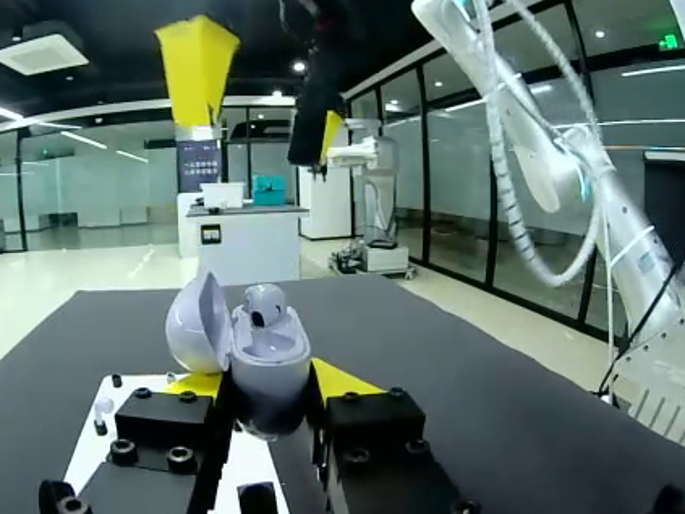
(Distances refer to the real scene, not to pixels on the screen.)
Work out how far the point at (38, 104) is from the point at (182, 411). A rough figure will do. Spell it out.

five hundred ninety-seven centimetres

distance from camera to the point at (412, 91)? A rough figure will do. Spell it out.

three hundred sixty-three centimetres

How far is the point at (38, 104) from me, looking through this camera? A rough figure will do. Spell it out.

three hundred twenty-three centimetres

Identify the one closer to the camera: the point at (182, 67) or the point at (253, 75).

the point at (182, 67)

